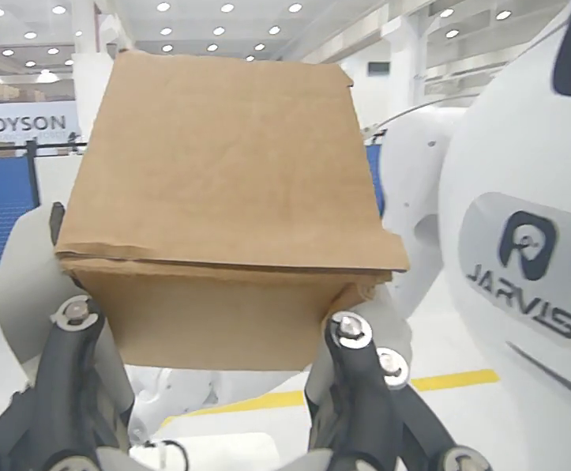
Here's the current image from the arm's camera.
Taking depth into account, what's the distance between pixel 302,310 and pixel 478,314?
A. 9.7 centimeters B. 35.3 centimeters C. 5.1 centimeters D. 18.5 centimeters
D.

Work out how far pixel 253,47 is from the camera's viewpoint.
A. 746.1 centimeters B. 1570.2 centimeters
A.

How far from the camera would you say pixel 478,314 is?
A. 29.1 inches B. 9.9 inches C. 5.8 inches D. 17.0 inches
B.

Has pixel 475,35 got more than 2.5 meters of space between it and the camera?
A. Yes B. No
A.

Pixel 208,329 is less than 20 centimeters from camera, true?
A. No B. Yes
B.

